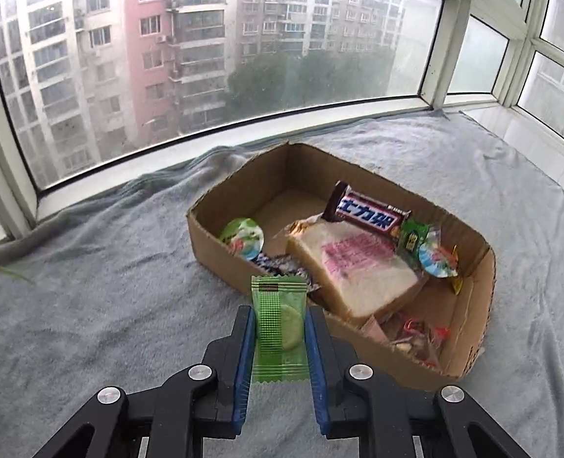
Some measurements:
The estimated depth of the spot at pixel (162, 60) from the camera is 12.4 in.
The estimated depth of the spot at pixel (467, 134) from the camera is 24.0 in.
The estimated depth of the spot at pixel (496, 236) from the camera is 14.0 in.
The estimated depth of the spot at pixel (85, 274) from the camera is 10.2 in.
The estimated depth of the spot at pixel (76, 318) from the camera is 8.8 in.
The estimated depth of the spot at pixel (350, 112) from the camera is 21.5 in.
